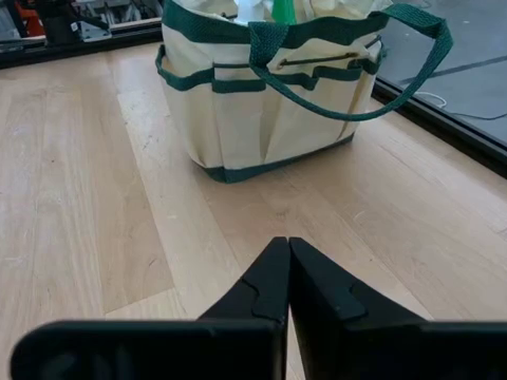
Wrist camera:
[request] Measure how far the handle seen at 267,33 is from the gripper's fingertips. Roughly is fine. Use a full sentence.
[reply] The handle seen at 267,33 lies roughly 154 mm from the fingertips.
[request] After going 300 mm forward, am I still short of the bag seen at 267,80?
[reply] No.
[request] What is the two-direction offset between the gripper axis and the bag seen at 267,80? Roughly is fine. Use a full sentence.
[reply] In the wrist camera view, aligning the jaws with the bag seen at 267,80 takes a move of 0 mm left and 46 mm up.
